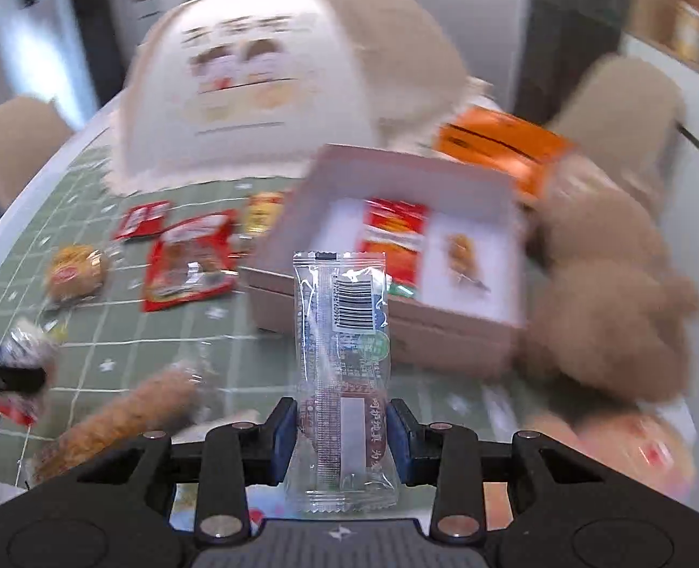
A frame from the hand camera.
Query: Please report the distance between the lens and the round yellow bun at (74, 271).
Result: Seen from the camera, the round yellow bun at (74, 271) lies at a depth of 13.5 inches.
Query: the long bread stick at (119, 424) or the small snack at (465, 261) nearer to camera
Result: Looking at the long bread stick at (119, 424) and the small snack at (465, 261), the camera sits closer to the long bread stick.
Query: Let me check the distance from the white cushion at (249, 89) to the round yellow bun at (74, 271).
Result: The 3D distance between the white cushion at (249, 89) and the round yellow bun at (74, 271) comes to 12.5 inches.
Query: Is pixel (616, 345) further away from the camera than the small red packet at (144, 217)? Reply YES or NO.
Result: NO
Query: How much farther off is pixel (104, 234) than the pink divided box at (471, 337)?
Result: Relative to the camera, pixel (104, 234) is deeper than the pink divided box at (471, 337) by 6.7 inches.
Query: From pixel (250, 185), how far is the pink divided box at (471, 337)?
Result: Between pixel (250, 185) and the pink divided box at (471, 337), the distance is 13.3 inches.
